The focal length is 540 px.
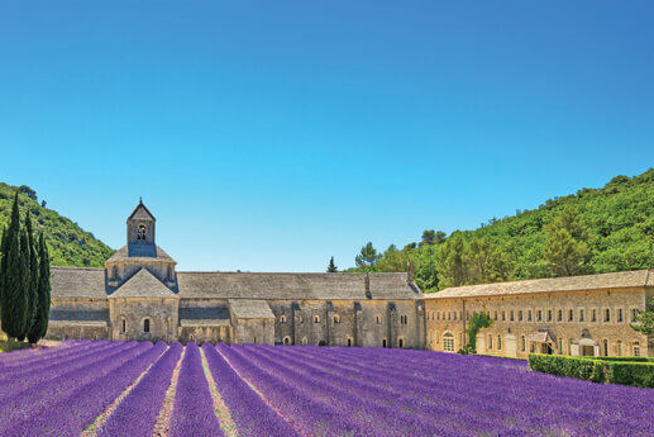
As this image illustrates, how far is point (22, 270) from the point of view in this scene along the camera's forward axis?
89.8ft

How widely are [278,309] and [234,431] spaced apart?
40023 millimetres

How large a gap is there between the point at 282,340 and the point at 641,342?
29333 millimetres

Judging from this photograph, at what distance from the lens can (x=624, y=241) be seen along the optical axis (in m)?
59.0

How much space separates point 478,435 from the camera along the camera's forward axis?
9.21 metres

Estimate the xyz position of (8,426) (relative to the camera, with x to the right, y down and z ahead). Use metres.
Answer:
(-5.43, 3.53, 8.73)

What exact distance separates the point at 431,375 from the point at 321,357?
10936mm

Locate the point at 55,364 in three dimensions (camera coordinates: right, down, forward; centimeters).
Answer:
(-1056, 565, 2013)

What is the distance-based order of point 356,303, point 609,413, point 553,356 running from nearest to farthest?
point 609,413 → point 553,356 → point 356,303

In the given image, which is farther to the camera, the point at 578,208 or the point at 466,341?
the point at 578,208

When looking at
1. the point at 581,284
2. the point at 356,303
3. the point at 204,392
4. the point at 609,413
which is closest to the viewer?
the point at 609,413

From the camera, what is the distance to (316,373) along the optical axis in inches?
814

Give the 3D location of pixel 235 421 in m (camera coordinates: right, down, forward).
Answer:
(-1.84, 4.09, 10.64)

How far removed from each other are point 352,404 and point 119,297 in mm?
36076

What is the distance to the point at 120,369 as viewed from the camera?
1987cm

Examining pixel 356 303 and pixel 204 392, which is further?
pixel 356 303

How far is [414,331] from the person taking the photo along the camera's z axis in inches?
2096

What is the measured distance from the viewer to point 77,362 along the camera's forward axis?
21301mm

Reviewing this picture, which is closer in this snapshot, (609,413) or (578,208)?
(609,413)

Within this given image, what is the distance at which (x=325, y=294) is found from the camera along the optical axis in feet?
172

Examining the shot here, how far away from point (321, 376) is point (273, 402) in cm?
598

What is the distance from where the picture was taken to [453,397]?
46.5ft

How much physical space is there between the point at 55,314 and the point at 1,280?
19.4m
